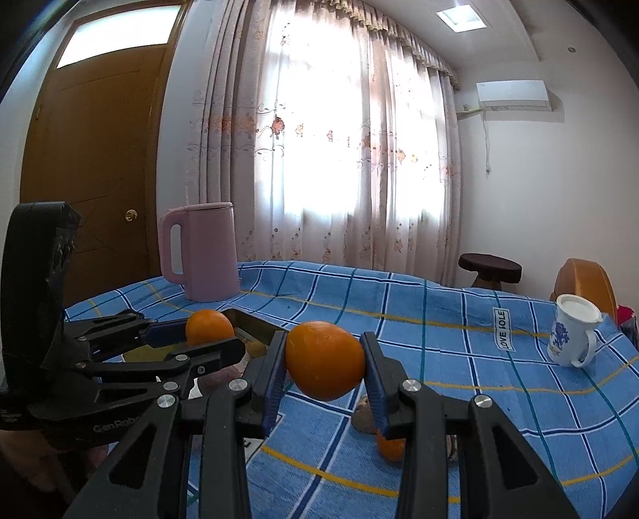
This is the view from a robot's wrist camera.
With pixel x increasing to the right, is the image centre's x minus the pink jug's x-coordinate negative or positive?
=> Positive
After a left-right flip of the image, is the orange at pixel (324, 357) to the right or left of the pink jug?
=> Left
If something moved straight from the lens to each object at the same pace, which trip, to the orange at pixel (324, 357) or the pink jug, would be quicker?
=> The orange
In a depth visualization where nearer surfaces are drawn brighter, which would appear darker, the pink jug or the orange at pixel (324, 357)?
=> The pink jug
Working up from the photo's lower edge, would the orange at pixel (324, 357) be met later than the pink jug?
=> No
